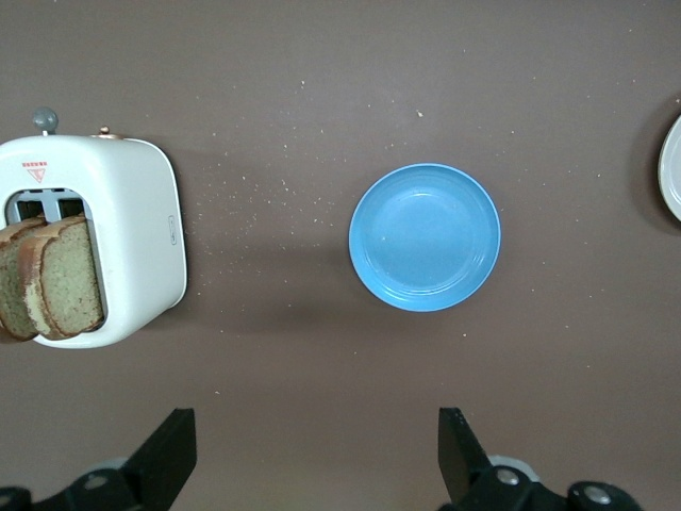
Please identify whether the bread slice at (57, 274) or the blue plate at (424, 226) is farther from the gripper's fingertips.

The blue plate

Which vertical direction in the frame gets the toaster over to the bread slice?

Down

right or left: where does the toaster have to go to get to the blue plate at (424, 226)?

Right

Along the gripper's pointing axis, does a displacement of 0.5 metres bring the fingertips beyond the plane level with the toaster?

Yes

